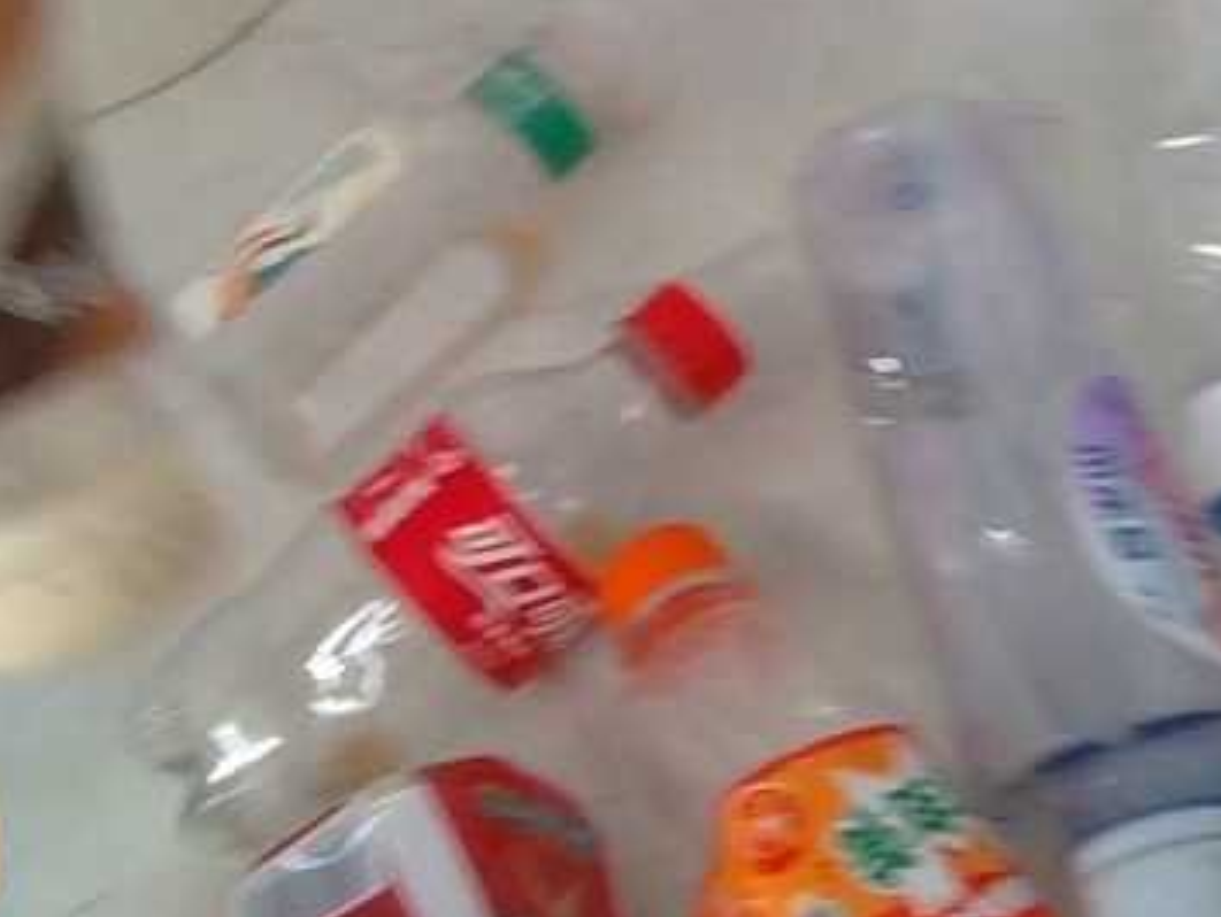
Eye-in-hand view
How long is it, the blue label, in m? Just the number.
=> 0.050
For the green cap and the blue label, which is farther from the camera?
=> green cap
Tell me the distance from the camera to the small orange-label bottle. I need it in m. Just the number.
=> 0.208
